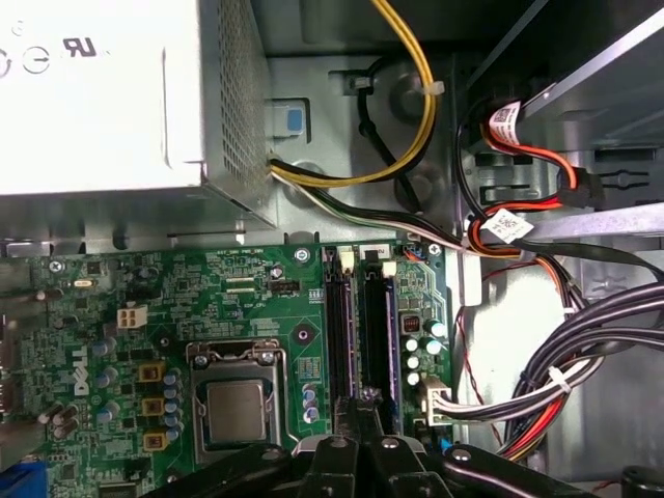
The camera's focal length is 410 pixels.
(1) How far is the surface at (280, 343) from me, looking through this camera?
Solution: 224mm
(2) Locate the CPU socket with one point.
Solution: (237, 406)
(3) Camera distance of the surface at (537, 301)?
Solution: 247mm
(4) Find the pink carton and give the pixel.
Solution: not in frame
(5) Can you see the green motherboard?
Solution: yep
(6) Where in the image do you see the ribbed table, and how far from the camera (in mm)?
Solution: not visible
